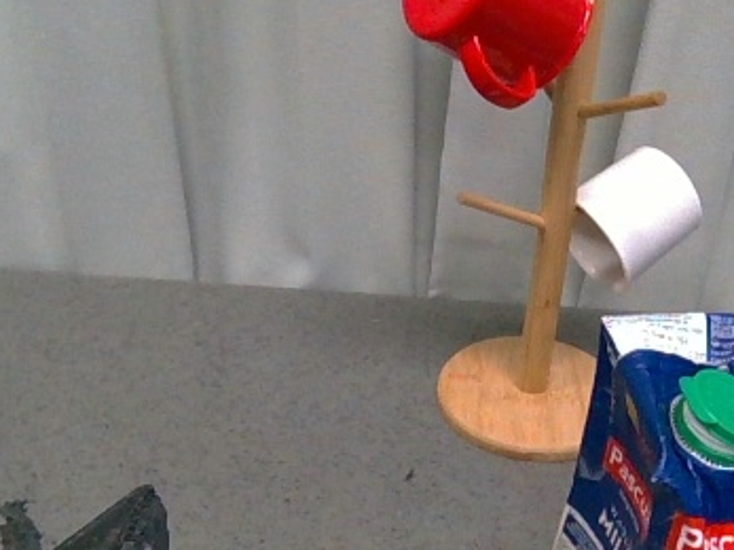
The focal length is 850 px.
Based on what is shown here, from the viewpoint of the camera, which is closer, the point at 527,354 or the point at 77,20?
the point at 527,354

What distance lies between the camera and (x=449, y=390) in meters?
0.573

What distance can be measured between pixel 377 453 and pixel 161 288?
27.0 centimetres

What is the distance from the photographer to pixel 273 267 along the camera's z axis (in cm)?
71.9

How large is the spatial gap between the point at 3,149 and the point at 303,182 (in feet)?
0.777

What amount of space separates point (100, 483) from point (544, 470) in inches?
10.64

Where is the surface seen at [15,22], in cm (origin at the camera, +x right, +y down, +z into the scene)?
(-25.0, -17.9, 64.7)

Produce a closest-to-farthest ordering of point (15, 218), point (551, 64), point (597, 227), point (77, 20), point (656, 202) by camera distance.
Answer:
1. point (551, 64)
2. point (656, 202)
3. point (597, 227)
4. point (77, 20)
5. point (15, 218)

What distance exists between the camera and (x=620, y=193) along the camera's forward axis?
507 millimetres

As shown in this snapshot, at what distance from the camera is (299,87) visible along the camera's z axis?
645 mm

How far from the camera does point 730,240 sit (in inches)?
26.25

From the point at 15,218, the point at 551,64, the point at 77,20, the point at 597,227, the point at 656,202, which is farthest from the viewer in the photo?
the point at 15,218

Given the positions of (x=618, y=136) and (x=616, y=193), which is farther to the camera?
(x=618, y=136)

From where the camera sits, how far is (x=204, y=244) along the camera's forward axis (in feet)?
2.367

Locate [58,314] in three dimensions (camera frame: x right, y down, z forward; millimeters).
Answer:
(-238, 32, 674)

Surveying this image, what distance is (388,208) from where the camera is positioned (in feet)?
2.222

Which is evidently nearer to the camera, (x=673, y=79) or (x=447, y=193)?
(x=673, y=79)

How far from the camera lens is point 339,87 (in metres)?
0.638

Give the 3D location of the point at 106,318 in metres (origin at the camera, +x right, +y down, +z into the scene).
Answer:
(-0.200, 0.035, 0.669)

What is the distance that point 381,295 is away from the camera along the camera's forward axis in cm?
71.0

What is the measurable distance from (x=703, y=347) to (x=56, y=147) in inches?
21.80

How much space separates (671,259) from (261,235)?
1.097ft

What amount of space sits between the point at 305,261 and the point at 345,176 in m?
0.083
